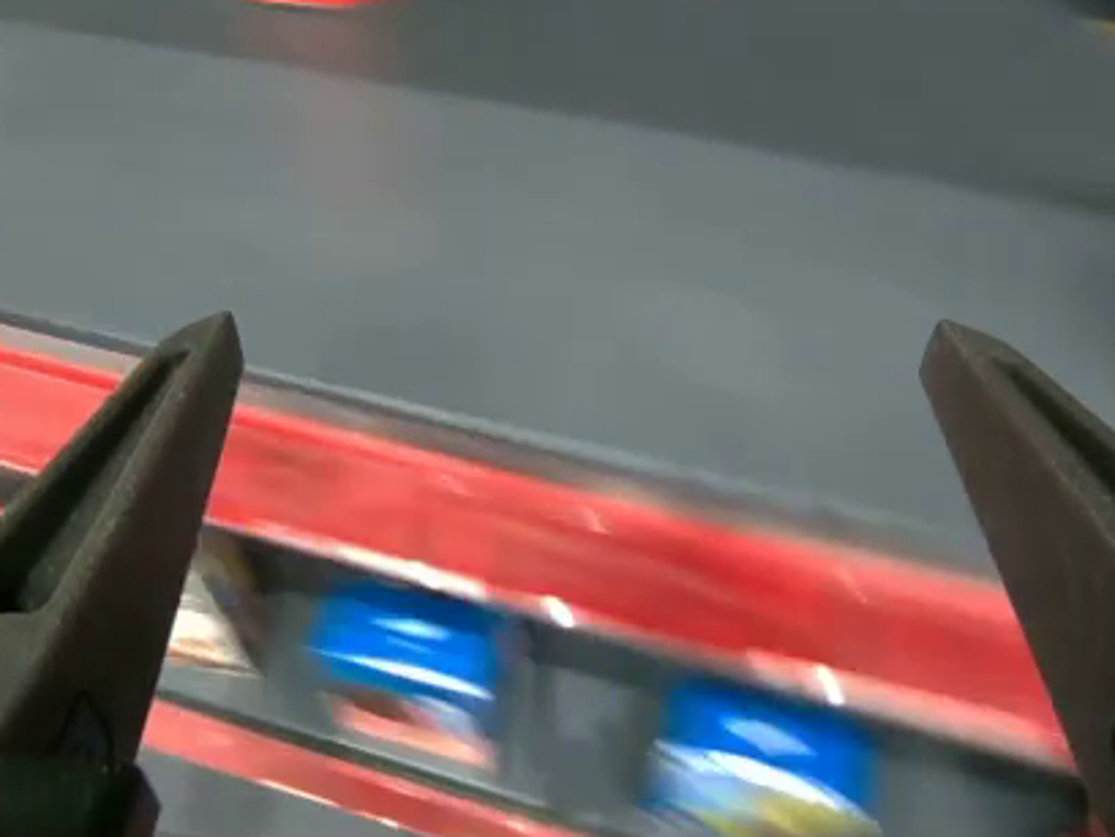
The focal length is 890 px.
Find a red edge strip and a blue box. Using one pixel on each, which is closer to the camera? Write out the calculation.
Red edge strip: pixel (811, 614), depth ≈ 21.9 cm
Blue box: pixel (761, 770), depth ≈ 44.4 cm
Comparison: 21.9 < 44.4
Closer: red edge strip
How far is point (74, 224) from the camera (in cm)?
27.4
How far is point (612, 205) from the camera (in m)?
0.28
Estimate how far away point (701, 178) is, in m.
0.29
